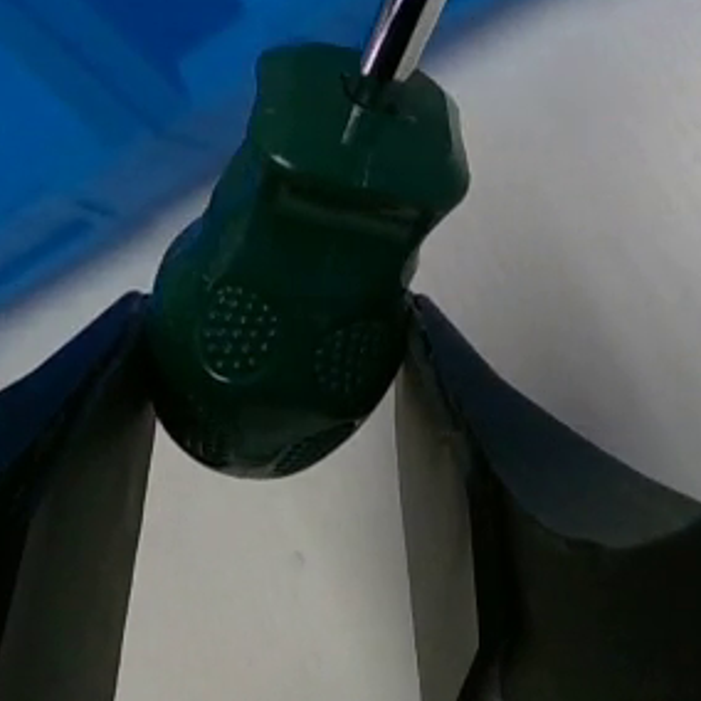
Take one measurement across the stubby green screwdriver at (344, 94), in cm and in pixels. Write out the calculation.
True size ≈ 2.5 cm
Endpoints: (260, 62), (460, 139)
Size in pixels = √((460 − 260)² + (139 − 62)²) = 214 px
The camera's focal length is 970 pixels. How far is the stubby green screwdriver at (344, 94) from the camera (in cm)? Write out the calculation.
Depth = focal length × true size / size in pixels = 970 × 2.5 / 214 = 11.3 cm
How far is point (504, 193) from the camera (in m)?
0.257
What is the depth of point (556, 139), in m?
0.253
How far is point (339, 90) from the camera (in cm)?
11.2
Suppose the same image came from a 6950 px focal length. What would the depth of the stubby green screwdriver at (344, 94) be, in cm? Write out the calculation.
Depth = focal length × true size / size in pixels = 6950 × 2.5 / 214 = 81.2 cm
